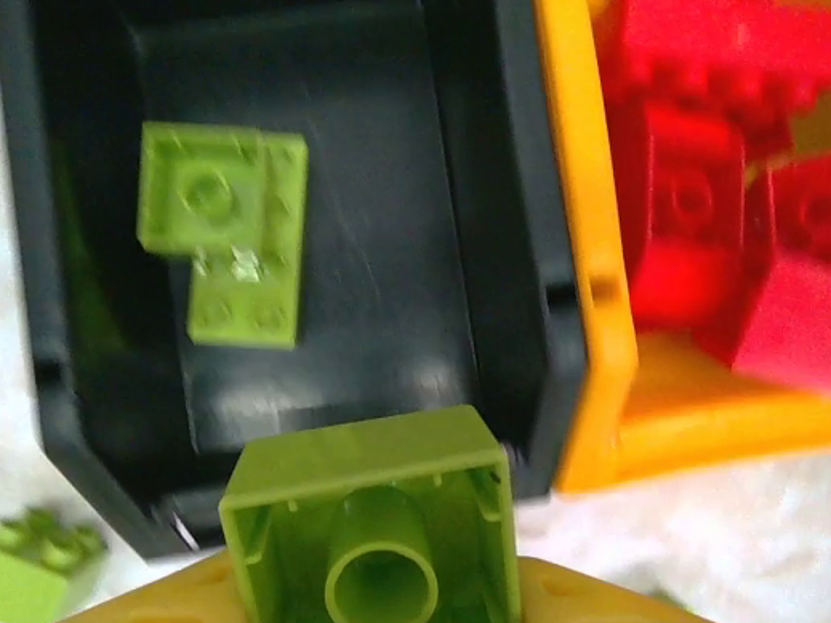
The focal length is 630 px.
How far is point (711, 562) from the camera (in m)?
0.220
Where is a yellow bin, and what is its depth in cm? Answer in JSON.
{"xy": [660, 409], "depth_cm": 17.6}
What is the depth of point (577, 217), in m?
0.138
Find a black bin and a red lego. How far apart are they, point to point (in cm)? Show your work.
Black bin: at (439, 289), depth ≈ 21.4 cm
Red lego: at (678, 160), depth ≈ 17.3 cm
Difference across the image ≈ 7.0 cm
Depth difference = 21.4 - 17.3 = 4.1 cm
Total distance = sqrt(difference across the image^2 + depth difference^2) = sqrt(7.0^2 + 4.1^2) = 8.1 cm
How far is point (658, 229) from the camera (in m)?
0.171
